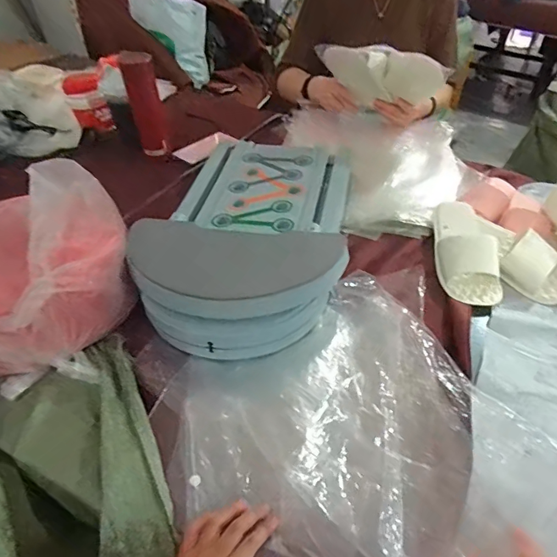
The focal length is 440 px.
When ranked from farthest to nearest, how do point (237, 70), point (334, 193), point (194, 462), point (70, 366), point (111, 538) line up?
point (237, 70) > point (334, 193) > point (70, 366) > point (194, 462) > point (111, 538)

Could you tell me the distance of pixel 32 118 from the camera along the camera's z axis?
1.112 metres

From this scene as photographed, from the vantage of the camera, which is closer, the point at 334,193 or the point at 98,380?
the point at 98,380

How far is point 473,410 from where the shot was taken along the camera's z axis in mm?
525

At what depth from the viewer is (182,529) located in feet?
1.572

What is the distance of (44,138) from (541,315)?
1.120 meters

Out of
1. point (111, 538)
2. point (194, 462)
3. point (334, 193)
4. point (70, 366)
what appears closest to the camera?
point (111, 538)

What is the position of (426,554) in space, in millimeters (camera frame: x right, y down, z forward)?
(158, 295, 439)

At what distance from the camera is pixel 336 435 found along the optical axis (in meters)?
0.511

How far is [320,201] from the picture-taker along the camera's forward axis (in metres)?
0.787

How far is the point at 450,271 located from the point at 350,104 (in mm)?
540

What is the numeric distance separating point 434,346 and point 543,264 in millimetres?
268

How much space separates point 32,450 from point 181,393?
0.610 ft

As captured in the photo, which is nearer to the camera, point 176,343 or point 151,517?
point 151,517

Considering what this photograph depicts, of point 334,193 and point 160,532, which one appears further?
point 334,193

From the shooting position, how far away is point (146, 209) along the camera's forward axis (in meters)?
0.878

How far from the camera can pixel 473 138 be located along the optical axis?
2.127 meters

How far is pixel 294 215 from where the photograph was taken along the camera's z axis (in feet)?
2.515

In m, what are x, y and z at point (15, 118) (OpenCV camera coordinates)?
(-0.600, -0.365, 1.097)

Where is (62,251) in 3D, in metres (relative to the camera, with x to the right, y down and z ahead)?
(-0.250, -0.029, 0.543)

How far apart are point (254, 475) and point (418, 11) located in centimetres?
113.3

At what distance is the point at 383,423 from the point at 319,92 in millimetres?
860

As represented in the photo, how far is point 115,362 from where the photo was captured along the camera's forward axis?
2.023 ft
